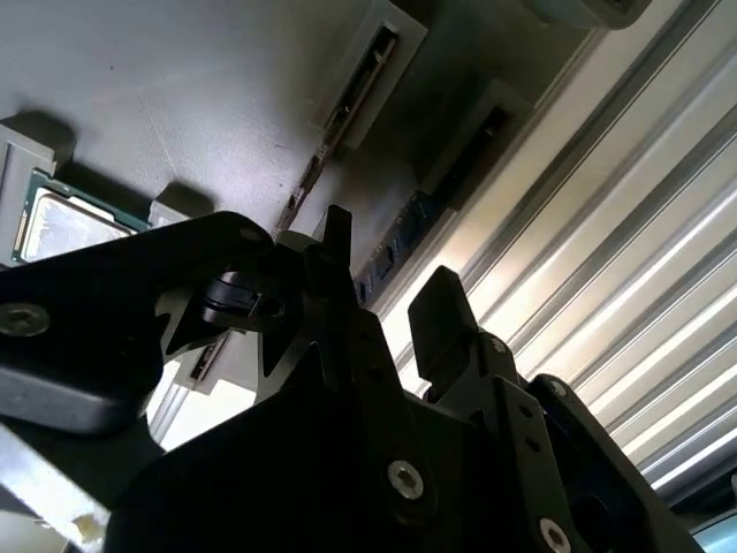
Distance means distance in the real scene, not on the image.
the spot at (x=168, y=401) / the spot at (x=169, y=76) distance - 14.6 cm
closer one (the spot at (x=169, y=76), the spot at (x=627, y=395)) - the spot at (x=169, y=76)
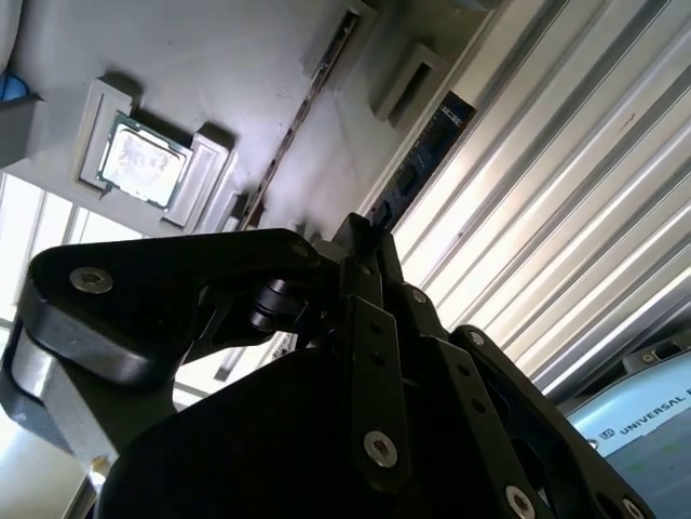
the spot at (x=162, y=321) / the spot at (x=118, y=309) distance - 0.7 cm
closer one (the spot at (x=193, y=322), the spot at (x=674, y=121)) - the spot at (x=193, y=322)
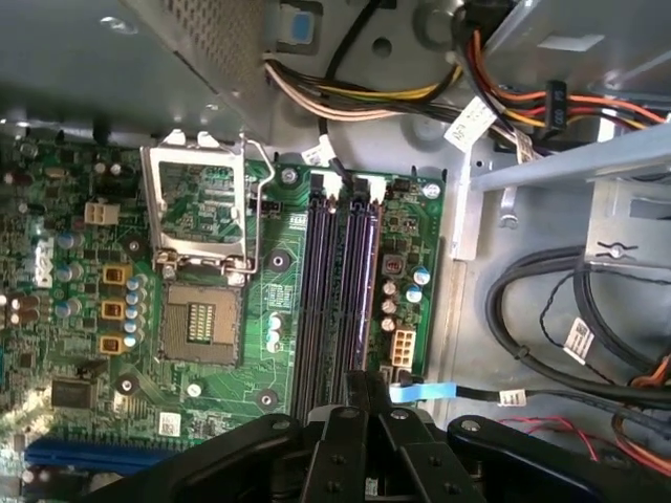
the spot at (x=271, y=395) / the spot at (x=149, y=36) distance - 18.2 cm
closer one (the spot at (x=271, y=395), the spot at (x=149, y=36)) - the spot at (x=149, y=36)
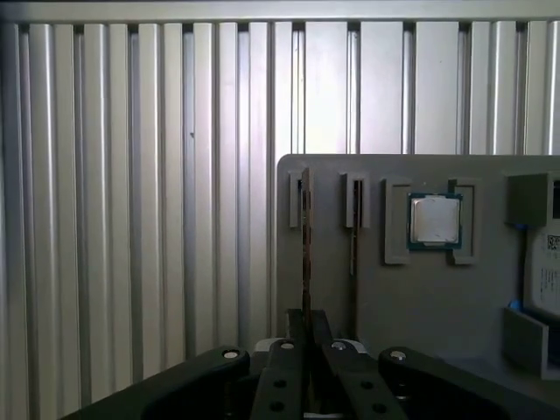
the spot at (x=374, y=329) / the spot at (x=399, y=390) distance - 14.8 cm
